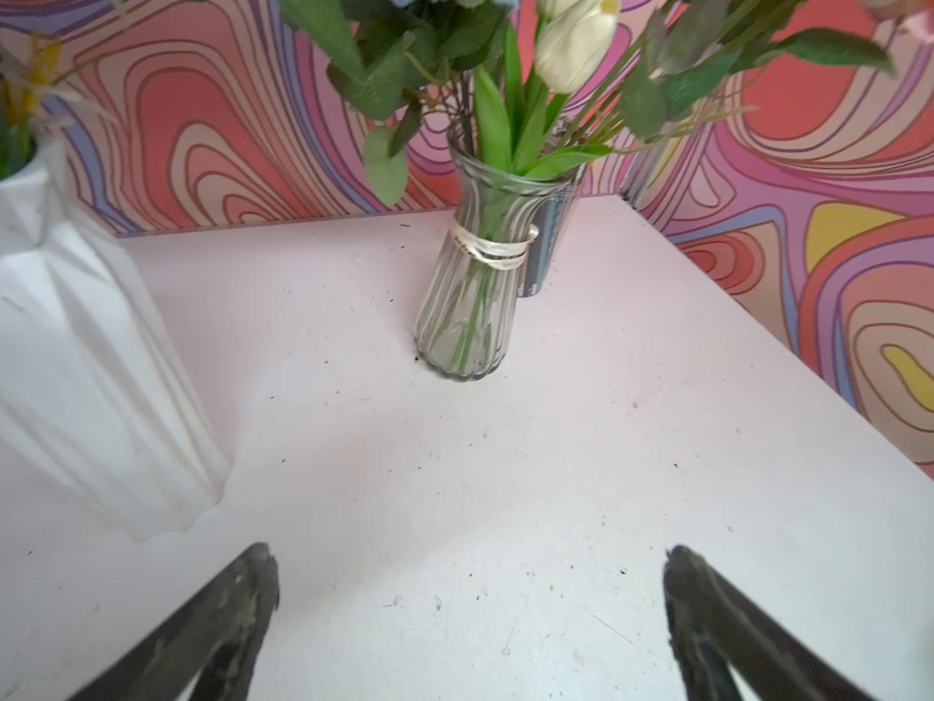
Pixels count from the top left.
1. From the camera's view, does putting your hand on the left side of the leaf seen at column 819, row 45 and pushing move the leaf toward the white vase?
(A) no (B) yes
A
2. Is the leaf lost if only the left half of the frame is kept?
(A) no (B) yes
B
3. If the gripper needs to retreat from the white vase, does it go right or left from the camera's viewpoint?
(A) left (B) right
B
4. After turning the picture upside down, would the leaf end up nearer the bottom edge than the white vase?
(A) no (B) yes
B
